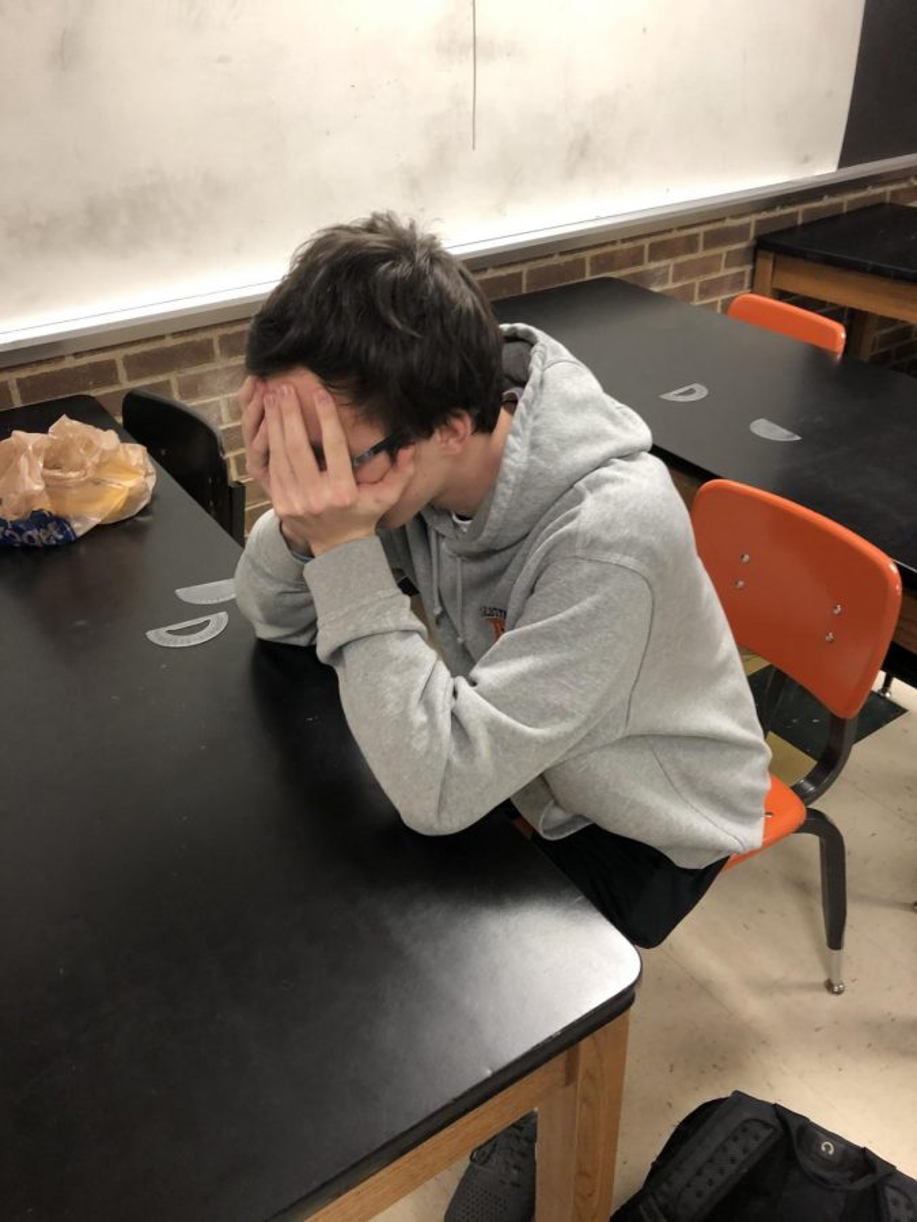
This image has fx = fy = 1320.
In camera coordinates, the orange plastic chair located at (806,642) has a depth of 6.2 ft.
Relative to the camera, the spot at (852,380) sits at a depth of 8.2 ft.
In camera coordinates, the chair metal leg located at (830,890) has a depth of 6.8 ft.
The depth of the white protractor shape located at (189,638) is 5.4 ft.
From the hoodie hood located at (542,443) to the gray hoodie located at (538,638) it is 0.7 ft.
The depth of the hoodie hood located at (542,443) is 4.7 ft.
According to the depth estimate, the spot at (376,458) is 4.6 ft from the camera.
